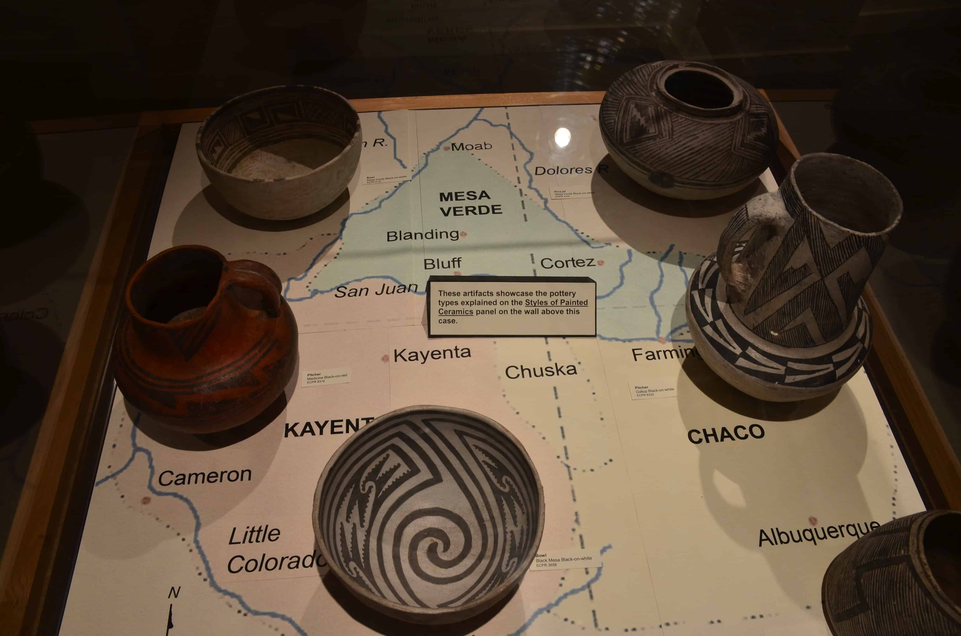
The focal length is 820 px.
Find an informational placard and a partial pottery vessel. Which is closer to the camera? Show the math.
Informational placard: at (511, 306), depth ~ 80.3 cm
Partial pottery vessel: at (795, 282), depth ~ 67.6 cm
Comparison: 67.6 < 80.3
Closer: partial pottery vessel
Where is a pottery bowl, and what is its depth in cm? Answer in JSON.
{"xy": [429, 513], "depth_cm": 69.7}
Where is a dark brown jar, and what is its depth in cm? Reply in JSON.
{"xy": [204, 339], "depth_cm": 64.8}
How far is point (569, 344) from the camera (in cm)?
80.6
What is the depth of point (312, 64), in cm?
106.7
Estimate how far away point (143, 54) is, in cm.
96.4
